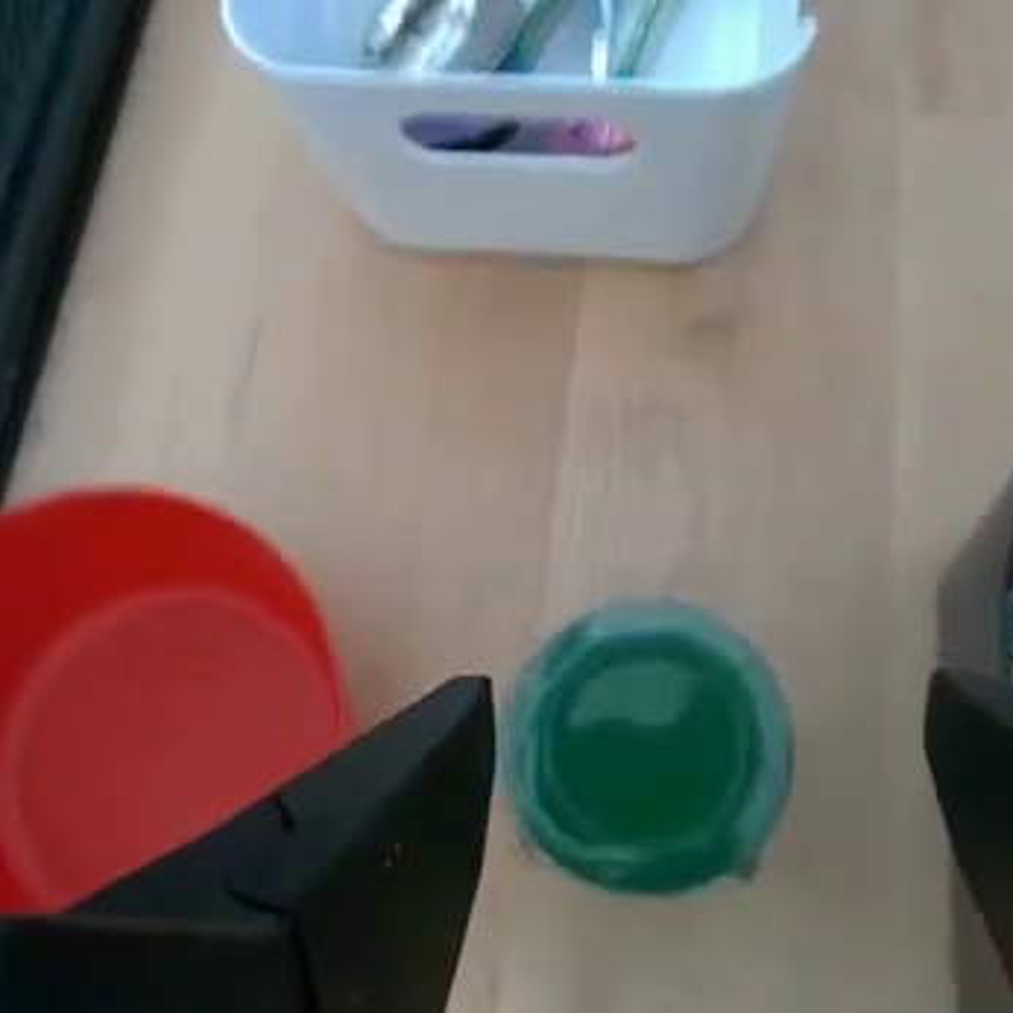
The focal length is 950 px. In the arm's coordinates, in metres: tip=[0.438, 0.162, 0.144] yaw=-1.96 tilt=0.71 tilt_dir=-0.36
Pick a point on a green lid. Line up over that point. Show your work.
Green lid: at (651, 727)
Spot straight below the gripper: (693, 743)
Gap right in the picture ≈ -0.007 m
Gap up in the picture ≈ 0.003 m
Picture right, in the arm's axes = (cos(yaw), sin(yaw)) = (cos(-1.96), sin(-1.96)) = (-0.379, -0.925)
Picture up, in the arm's axes = (-sin(yaw), cos(yaw)) = (0.925, -0.379)
Move = gap right × picture right + gap up × picture up = -0.007 × (-0.379, -0.925) + 0.003 × (0.925, -0.379) = (0.005, 0.005) m
Goal = tip + move = (0.438, 0.162) + (0.005, 0.005) = (0.443, 0.167) m
Distance to move = √(0.005² + 0.005²) = 0.007 m
Lined up before moving (within 0.02 m)? 0.007 < 0.02, so yes
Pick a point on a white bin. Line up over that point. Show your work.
White bin: at (657, 203)
Spot straight below the gripper: (693, 743)
Gap right in the picture ≈ -0.003 m
Gap up in the picture ≈ 0.151 m
Picture right, in the arm's axes = (cos(yaw), sin(yaw)) = (cos(-1.96), sin(-1.96)) = (-0.379, -0.925)
Picture up, in the arm's axes = (-sin(yaw), cos(yaw)) = (0.925, -0.379)
Move = gap right × picture right + gap up × picture up = -0.003 × (-0.379, -0.925) + 0.151 × (0.925, -0.379) = (0.141, -0.054) m
Goal = tip + move = (0.438, 0.162) + (0.141, -0.054) = (0.579, 0.108) m
Distance to move = √(0.141² + (-0.054)²) = 0.151 m
Lined up before moving (within 0.02 m)? 0.151 ≥ 0.02, so no
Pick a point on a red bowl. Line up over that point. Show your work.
Red bowl: at (86, 689)
Spot straight below the gripper: (693, 743)
Gap right in the picture ≈ -0.157 m
Gap up in the picture ≈ 0.030 m
Picture right, in the arm's axes = (cos(yaw), sin(yaw)) = (cos(-1.96), sin(-1.96)) = (-0.379, -0.925)
Picture up, in the arm's axes = (-sin(yaw), cos(yaw)) = (0.925, -0.379)
Move = gap right × picture right + gap up × picture up = -0.157 × (-0.379, -0.925) + 0.030 × (0.925, -0.379) = (0.087, 0.134) m
Goal = tip + move = (0.438, 0.162) + (0.087, 0.134) = (0.525, 0.296) m
Distance to move = √(0.087² + 0.134²) = 0.160 m
Lined up before moving (within 0.02 m)? 0.160 ≥ 0.02, so no
